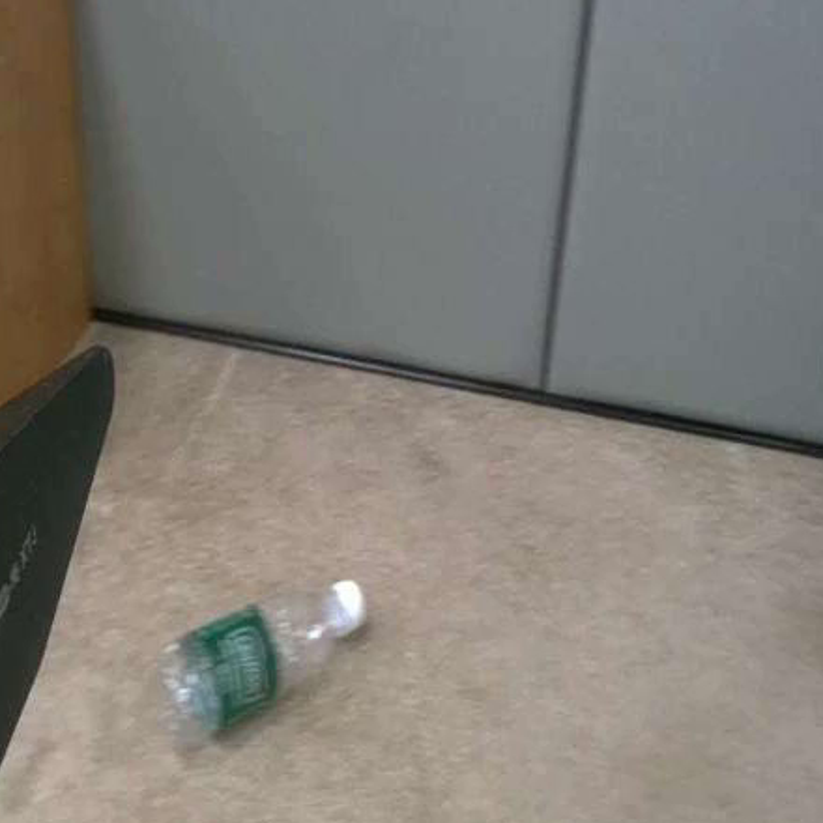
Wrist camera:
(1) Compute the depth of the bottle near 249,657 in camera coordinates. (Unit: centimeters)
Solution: The depth is 68 centimeters.
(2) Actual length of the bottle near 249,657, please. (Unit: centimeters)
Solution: I'd put the bottle near 249,657 at 17 centimeters.
